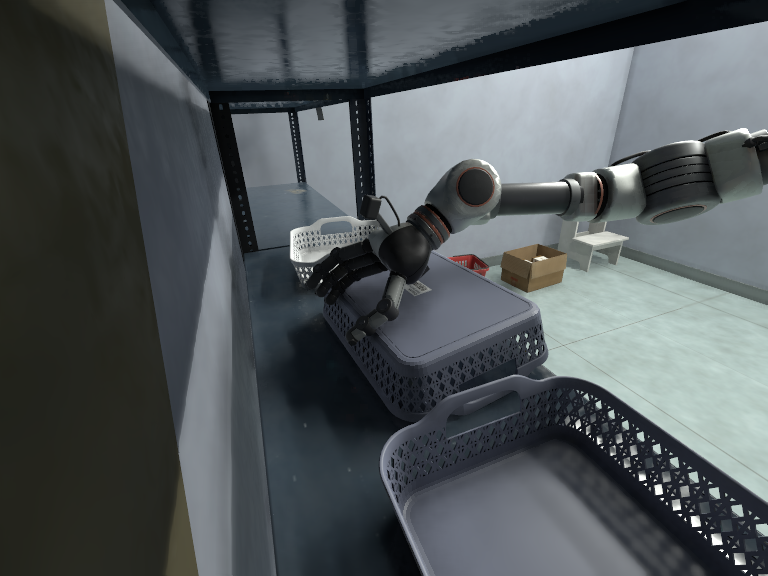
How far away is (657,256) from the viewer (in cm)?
295.0

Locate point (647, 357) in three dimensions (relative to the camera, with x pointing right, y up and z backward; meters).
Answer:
(1.426, -0.376, -1.920)

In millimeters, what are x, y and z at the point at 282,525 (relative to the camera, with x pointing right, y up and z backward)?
(-90, -210, -314)

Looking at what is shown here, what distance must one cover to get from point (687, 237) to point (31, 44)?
3.582m

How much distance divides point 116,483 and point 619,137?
12.676 feet

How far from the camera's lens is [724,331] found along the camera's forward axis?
2109 millimetres

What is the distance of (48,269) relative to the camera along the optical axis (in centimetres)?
12.8

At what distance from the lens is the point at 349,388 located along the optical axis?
18.50 inches

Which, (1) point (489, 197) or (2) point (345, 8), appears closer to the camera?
(2) point (345, 8)

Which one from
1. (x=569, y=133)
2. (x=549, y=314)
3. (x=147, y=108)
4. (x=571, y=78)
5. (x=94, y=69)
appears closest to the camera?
(x=94, y=69)

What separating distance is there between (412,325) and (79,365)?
345mm

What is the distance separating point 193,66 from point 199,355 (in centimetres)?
38.0

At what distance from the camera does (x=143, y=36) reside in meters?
0.421

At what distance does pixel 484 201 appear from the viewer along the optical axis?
0.448 metres

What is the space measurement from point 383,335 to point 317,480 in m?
0.169

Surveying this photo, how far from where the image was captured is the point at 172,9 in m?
0.237

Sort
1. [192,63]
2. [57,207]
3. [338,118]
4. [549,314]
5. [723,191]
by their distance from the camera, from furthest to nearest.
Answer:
[549,314]
[338,118]
[723,191]
[192,63]
[57,207]

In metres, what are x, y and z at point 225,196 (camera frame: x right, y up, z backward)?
(-0.659, 0.380, -1.475)

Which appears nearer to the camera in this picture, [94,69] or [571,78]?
[94,69]

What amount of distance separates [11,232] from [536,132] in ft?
10.544

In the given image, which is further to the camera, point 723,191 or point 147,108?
point 723,191

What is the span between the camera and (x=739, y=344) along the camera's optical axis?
199.0 cm

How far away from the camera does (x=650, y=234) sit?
297.1 cm
